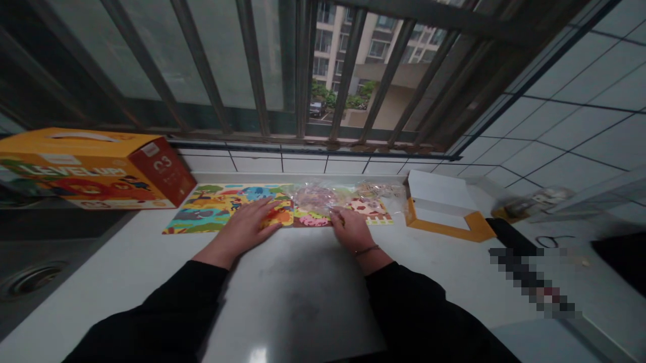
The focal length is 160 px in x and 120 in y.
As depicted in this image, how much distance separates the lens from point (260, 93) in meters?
0.378

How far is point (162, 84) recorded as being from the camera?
0.345m

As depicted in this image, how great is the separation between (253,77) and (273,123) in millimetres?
205

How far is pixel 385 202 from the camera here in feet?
1.882

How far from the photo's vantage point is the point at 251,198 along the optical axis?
1.689 ft

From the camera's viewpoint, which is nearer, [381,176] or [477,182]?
[381,176]

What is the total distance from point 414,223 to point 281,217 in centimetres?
38.8

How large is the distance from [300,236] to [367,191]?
0.307m

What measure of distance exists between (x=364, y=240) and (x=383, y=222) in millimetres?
170

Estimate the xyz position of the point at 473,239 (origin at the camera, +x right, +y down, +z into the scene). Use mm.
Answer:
(412, 214, 457)

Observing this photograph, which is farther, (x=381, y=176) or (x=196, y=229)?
(x=381, y=176)

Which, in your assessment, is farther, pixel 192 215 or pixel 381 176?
pixel 381 176

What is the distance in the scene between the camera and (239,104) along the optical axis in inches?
18.88

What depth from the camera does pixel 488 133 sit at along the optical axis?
523mm

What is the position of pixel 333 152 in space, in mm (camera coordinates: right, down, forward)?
(18, -129, 524)

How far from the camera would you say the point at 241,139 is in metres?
0.455

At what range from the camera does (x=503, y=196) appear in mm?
637

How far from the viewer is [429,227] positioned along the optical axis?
0.469 metres

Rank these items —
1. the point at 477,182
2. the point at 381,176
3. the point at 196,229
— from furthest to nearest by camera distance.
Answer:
the point at 477,182, the point at 381,176, the point at 196,229

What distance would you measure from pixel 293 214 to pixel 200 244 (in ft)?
0.764

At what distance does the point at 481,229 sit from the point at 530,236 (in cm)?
23.5

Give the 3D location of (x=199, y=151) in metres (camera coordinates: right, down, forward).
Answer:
(-0.362, -0.114, 0.457)

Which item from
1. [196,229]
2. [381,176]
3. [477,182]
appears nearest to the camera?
[196,229]
